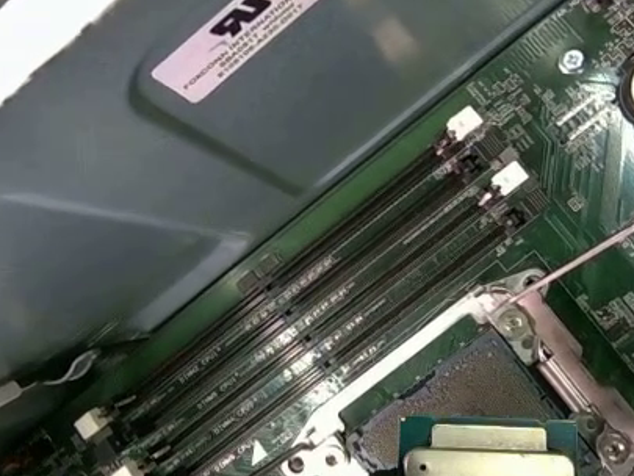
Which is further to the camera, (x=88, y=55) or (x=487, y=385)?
(x=487, y=385)

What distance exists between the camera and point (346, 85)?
0.14 m

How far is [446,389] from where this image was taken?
0.19 m

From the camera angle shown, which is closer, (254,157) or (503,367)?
(254,157)

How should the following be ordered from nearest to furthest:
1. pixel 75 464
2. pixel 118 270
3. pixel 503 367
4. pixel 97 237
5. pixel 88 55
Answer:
1. pixel 88 55
2. pixel 97 237
3. pixel 118 270
4. pixel 503 367
5. pixel 75 464

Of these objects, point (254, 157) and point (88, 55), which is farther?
point (254, 157)

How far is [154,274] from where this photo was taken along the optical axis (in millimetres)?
176

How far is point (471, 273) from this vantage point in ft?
0.62

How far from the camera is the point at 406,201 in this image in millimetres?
195

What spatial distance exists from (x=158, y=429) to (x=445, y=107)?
0.14m

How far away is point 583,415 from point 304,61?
0.426ft

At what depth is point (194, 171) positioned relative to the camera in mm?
127

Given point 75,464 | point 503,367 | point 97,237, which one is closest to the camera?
point 97,237

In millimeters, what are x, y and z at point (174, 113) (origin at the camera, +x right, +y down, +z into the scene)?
(-23, -20, 102)

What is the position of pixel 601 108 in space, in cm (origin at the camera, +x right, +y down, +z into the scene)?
(8.7, -3.9, 18.5)

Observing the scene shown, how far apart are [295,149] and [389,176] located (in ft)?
0.16

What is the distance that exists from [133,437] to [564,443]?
13.0 centimetres

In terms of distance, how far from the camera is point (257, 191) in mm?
165

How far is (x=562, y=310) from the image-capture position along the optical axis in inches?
7.26

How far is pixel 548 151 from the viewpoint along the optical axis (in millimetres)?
187

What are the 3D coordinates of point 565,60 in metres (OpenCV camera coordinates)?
(0.076, -0.054, 0.187)

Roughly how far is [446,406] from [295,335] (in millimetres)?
53

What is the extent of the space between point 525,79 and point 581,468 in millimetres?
119
